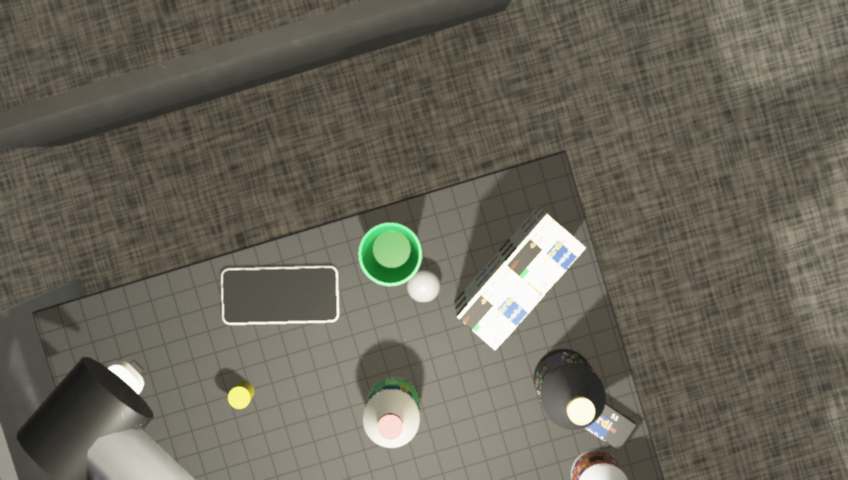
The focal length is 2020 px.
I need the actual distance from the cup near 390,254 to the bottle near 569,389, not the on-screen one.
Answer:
about 0.34 m
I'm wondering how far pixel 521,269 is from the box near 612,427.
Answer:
about 0.31 m
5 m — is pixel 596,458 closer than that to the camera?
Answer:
yes
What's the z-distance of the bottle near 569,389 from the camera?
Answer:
about 2.34 m
